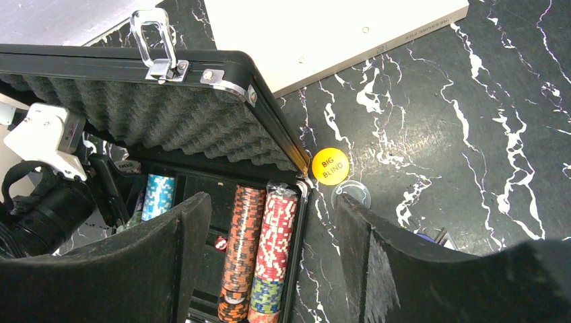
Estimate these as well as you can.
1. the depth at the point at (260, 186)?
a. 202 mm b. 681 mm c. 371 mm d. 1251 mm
c
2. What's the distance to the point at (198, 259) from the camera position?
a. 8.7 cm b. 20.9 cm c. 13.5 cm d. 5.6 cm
c
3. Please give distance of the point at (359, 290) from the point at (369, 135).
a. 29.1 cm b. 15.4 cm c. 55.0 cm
a
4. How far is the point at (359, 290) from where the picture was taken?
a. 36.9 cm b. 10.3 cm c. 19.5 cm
b
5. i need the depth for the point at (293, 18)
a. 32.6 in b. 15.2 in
b
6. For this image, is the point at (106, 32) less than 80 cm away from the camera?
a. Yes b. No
a
